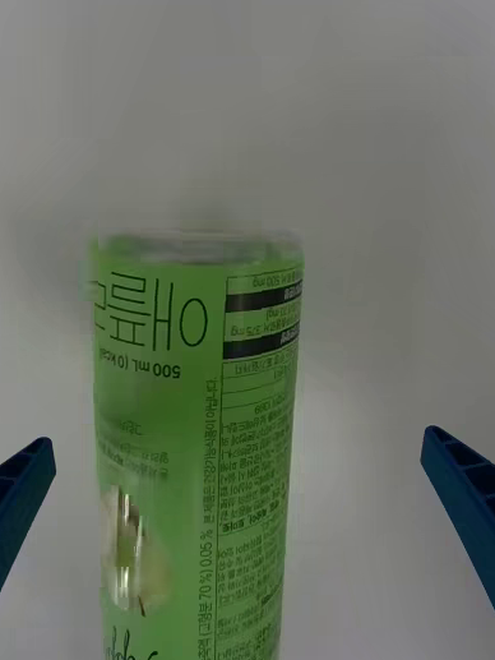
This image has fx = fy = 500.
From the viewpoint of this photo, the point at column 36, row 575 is 220 mm away.
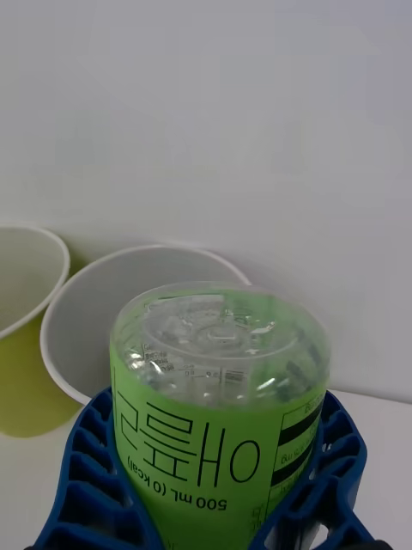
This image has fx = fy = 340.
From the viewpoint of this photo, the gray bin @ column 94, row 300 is 395 mm away.
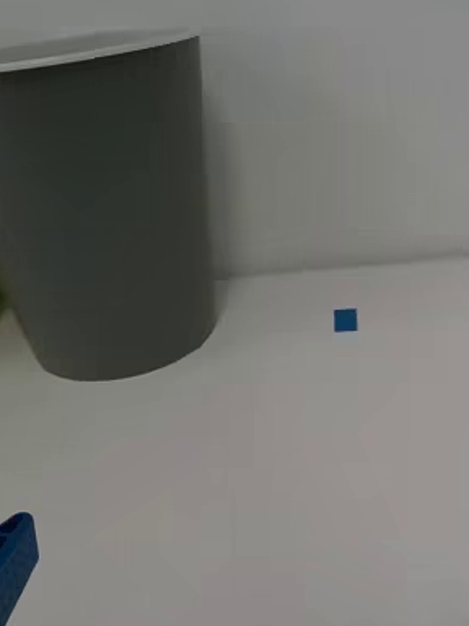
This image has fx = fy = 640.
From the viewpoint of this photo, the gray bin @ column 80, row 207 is 424 mm away.
